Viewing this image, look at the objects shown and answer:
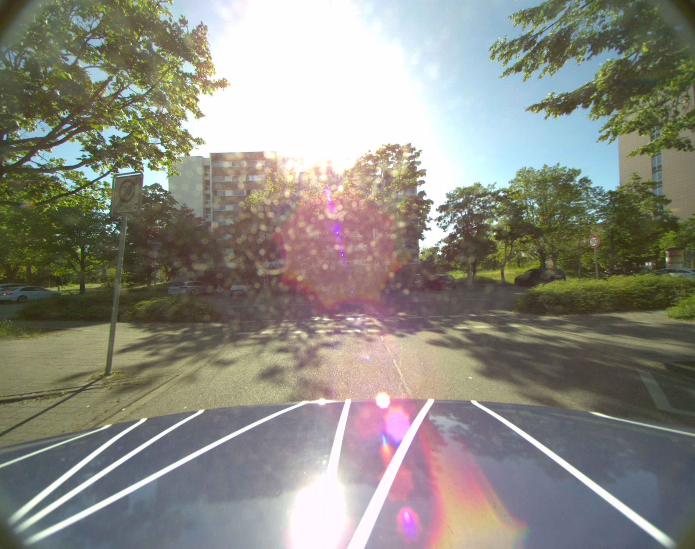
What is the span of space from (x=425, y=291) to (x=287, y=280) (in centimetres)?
1739

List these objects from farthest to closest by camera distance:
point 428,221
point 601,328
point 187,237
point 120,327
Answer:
point 187,237
point 428,221
point 120,327
point 601,328

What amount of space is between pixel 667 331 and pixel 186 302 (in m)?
14.2

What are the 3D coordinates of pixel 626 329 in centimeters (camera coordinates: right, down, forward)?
(700, 139, 607)

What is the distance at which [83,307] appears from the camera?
29.2ft

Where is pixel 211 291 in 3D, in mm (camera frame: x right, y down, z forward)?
(-13452, 1685, 24219)

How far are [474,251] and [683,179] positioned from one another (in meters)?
55.6

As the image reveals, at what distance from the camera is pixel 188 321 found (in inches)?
324

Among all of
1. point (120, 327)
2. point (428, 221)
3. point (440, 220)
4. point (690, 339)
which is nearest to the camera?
point (690, 339)

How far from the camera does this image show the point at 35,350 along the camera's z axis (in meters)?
5.26

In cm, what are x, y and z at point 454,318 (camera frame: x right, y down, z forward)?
(384, 157, 872)

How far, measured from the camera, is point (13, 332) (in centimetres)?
614

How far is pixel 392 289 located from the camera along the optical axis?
2106 centimetres

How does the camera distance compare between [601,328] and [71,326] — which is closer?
[601,328]

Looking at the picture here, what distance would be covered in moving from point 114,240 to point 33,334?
24847mm

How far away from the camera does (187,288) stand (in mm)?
21100

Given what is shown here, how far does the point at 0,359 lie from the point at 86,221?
28.8 metres

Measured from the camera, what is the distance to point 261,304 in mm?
14274

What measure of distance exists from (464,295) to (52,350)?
1845 cm

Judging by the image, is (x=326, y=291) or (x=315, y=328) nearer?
(x=315, y=328)

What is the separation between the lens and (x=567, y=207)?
25.9 m

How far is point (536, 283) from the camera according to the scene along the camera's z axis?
2195 centimetres

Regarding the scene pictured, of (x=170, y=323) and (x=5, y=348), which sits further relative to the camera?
(x=170, y=323)
